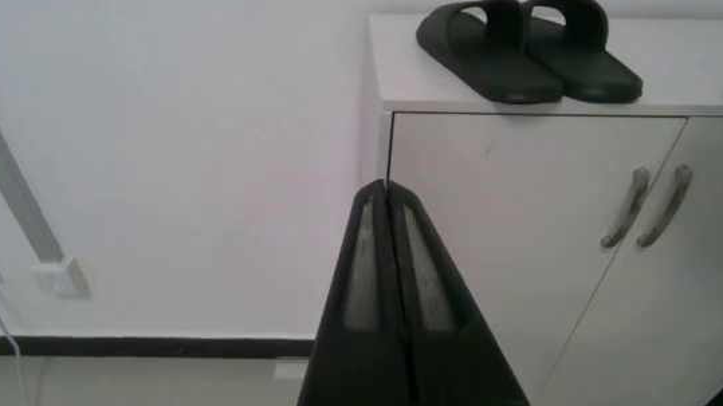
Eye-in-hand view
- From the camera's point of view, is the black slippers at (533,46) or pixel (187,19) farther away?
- Pixel (187,19) is further.
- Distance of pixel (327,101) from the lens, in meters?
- About 0.705 m from the camera.
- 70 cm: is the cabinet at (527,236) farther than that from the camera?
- no
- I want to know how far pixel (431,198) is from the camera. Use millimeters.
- Looks like 445 mm.
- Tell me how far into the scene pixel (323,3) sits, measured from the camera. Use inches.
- 24.9 in.
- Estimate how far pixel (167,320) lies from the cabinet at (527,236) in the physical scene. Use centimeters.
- They're about 84.0 cm apart.
